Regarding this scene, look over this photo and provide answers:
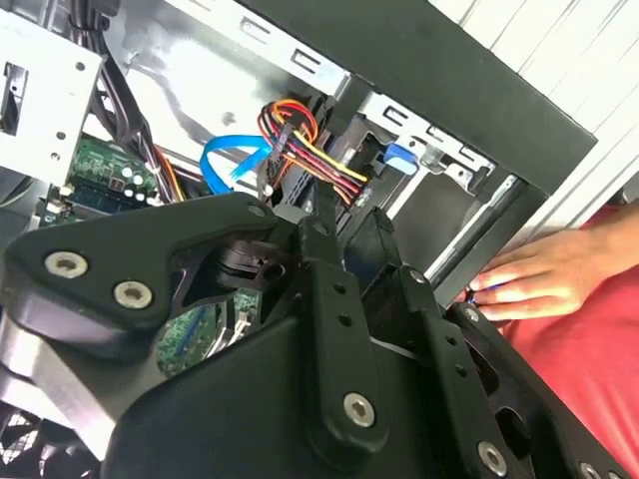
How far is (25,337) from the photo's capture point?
65 millimetres

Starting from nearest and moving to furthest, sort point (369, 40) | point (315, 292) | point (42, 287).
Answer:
point (42, 287)
point (315, 292)
point (369, 40)

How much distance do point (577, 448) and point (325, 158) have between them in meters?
0.15

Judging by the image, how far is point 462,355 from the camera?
0.09 meters

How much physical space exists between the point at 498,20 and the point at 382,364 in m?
0.35

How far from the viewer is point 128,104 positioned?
0.641 feet

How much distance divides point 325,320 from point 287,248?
1.58 inches

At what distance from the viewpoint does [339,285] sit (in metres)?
0.09

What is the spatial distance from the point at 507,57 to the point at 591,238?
25.1cm

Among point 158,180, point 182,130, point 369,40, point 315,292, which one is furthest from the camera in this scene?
point 182,130

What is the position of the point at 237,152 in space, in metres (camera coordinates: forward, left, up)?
(0.347, 0.070, 0.075)

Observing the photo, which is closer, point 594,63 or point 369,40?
point 369,40

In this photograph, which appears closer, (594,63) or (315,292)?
(315,292)

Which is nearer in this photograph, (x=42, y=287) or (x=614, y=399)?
(x=42, y=287)

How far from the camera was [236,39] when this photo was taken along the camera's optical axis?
147 millimetres

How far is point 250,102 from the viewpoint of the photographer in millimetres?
327

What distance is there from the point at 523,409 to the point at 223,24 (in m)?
0.15

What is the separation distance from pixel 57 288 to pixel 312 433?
0.05 meters

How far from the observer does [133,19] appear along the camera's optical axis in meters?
0.23

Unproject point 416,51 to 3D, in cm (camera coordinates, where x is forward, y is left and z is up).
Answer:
(15.8, -4.0, 7.5)

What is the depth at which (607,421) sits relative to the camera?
47.3cm

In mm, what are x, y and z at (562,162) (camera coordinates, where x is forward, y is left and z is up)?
(202, -126, 39)

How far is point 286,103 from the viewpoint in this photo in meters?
0.22
